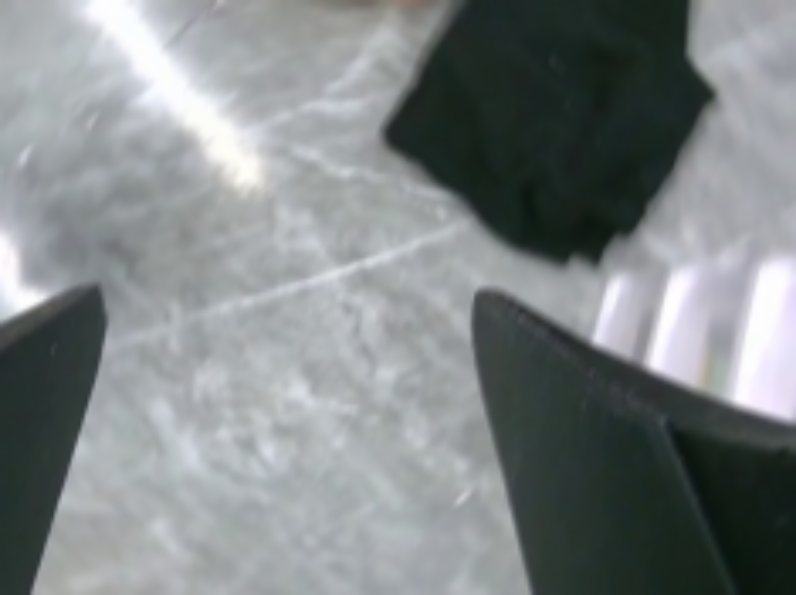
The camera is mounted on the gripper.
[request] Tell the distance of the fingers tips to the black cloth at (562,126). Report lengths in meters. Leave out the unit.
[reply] 0.300
